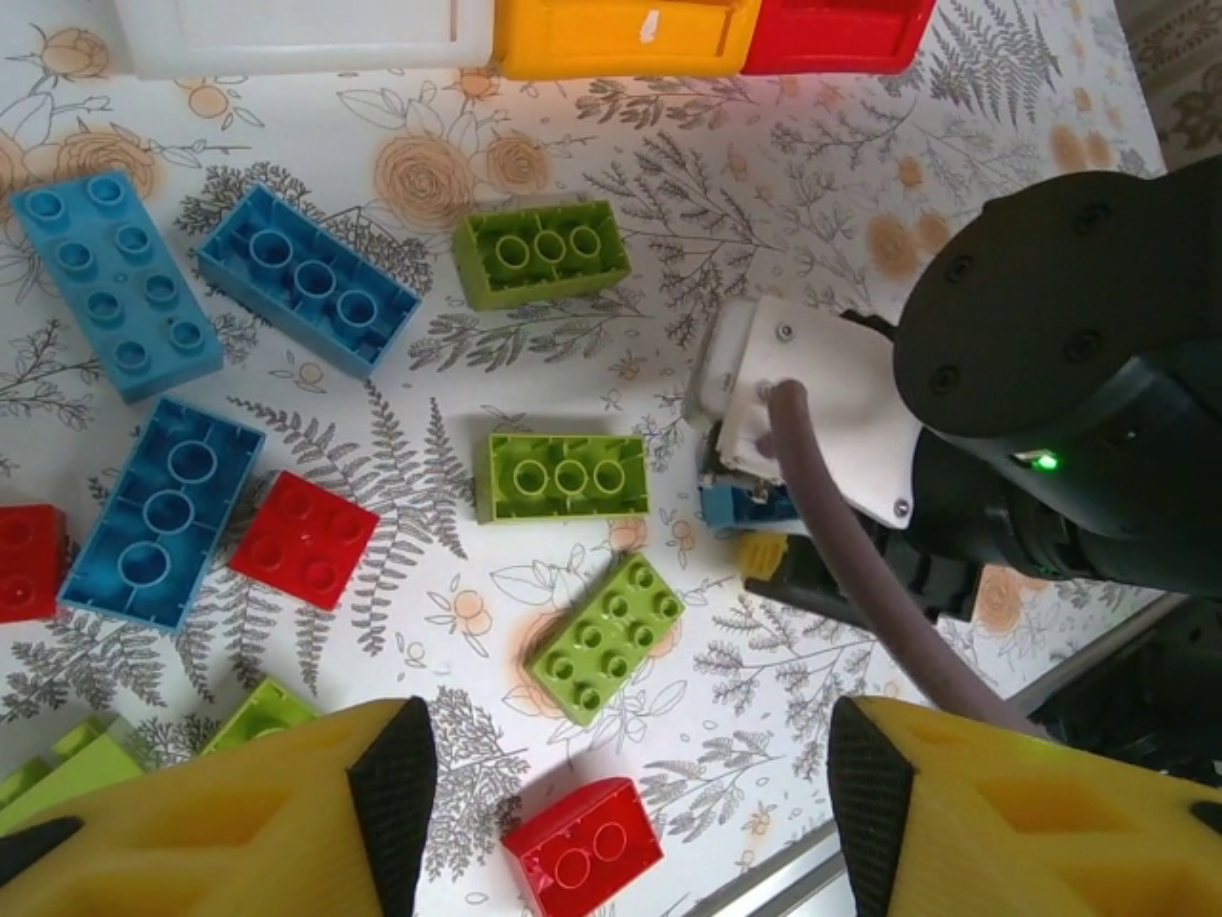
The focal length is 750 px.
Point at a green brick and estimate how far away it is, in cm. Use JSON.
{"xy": [545, 253], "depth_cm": 29.8}
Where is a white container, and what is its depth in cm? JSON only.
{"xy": [176, 37], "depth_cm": 22.4}
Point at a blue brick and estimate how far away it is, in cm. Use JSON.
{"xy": [96, 237], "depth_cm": 22.1}
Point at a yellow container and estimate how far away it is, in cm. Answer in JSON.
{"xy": [548, 39], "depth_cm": 28.3}
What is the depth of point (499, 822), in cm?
26.7
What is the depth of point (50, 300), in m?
0.23
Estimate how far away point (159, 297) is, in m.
0.22
